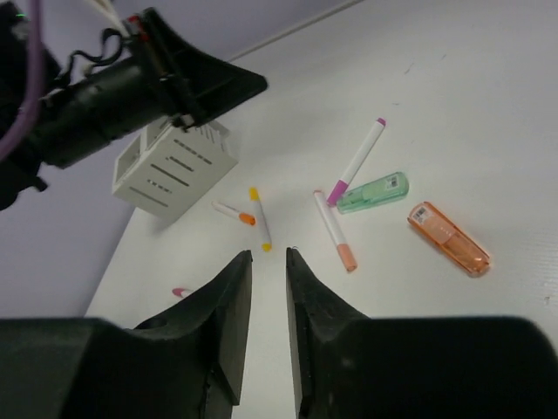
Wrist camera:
Operator: How far must I translate sideways so my jaws align with the yellow-capped pen at (258, 209)? In m, please. Round it. Return JSON. Count right as positive.
Robot: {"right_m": -0.03}
Operator: What's the remaining forward stroke to the yellow-capped pen at (258, 209)? In m, please. Round it. Return JSON.
Robot: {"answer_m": 0.25}
